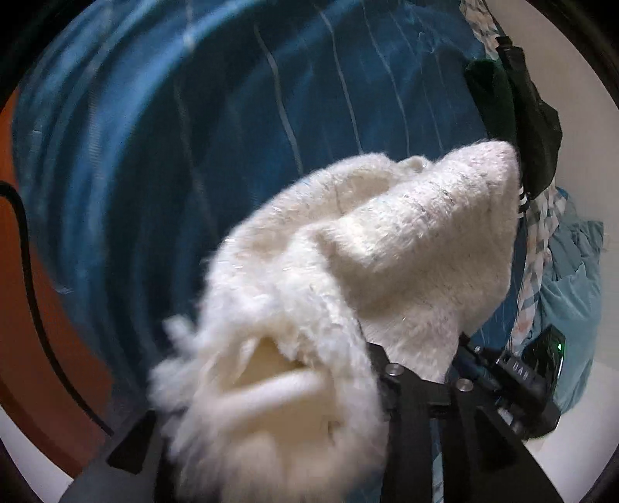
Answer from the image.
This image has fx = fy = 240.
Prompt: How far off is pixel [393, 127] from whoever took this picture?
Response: It's 8.3 inches away.

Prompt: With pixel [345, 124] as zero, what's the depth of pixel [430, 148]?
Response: Pixel [430, 148] is 2.5 inches farther back.

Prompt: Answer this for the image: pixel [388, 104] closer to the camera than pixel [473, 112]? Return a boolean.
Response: True

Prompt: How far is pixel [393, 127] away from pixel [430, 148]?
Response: Best guess: 2.9 inches.

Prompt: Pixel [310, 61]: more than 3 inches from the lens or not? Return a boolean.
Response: True

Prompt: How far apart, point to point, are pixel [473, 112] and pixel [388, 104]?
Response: That's roughly 9.9 inches.

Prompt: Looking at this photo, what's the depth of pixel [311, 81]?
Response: I'd say 6.3 inches.

